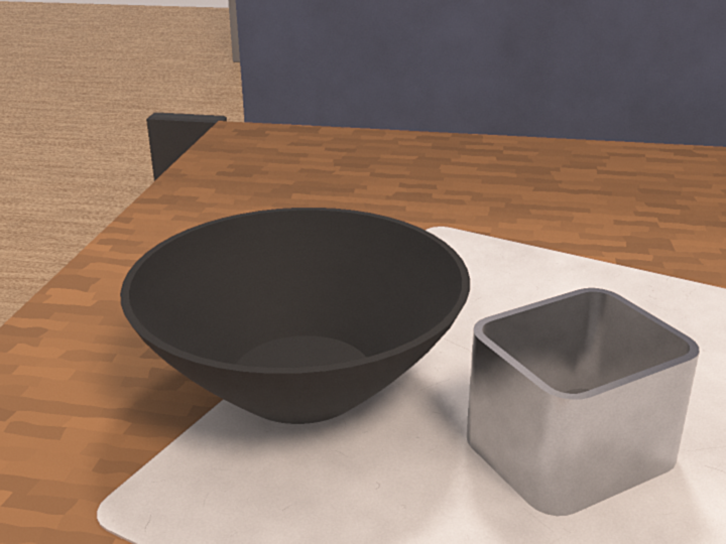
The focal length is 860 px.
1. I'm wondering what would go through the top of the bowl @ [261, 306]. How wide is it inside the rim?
142 millimeters.
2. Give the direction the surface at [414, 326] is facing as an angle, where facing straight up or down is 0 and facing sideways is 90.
50 deg.
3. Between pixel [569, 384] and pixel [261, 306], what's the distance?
152 millimeters.
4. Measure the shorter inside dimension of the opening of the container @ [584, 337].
55 millimeters.
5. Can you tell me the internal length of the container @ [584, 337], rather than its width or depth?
65 millimeters.
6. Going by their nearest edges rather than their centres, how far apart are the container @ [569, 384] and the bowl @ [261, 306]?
7 millimeters.
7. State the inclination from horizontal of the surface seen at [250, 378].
66 deg.
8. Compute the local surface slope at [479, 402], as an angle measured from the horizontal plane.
90 deg.
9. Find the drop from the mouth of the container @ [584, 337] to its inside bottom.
50 millimeters.
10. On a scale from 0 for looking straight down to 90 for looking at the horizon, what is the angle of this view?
62 deg.
